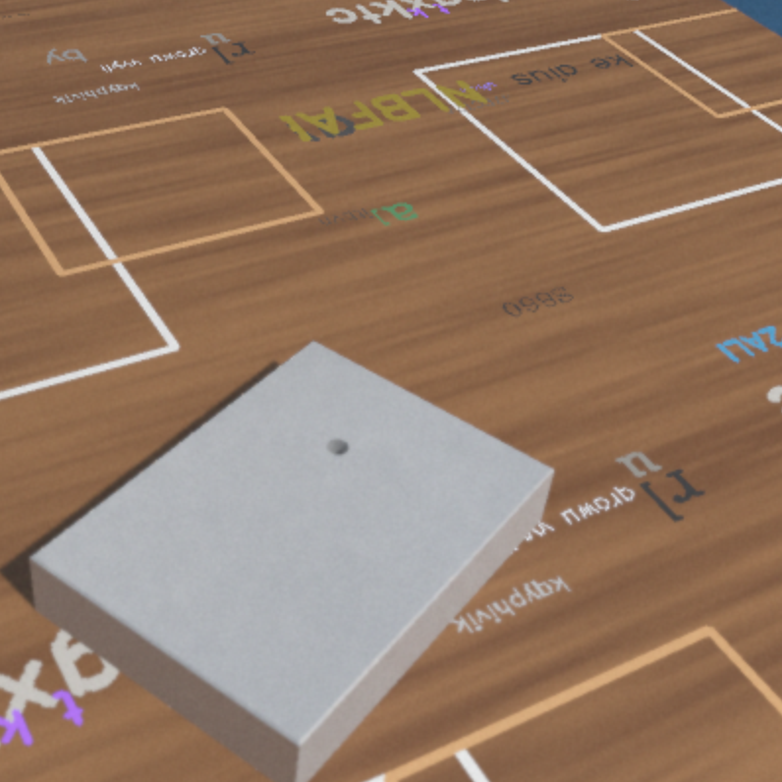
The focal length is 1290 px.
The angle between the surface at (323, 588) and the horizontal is 0°.
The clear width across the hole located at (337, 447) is 0.5 cm.
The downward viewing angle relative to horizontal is 41°.
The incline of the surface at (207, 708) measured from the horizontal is 90°.
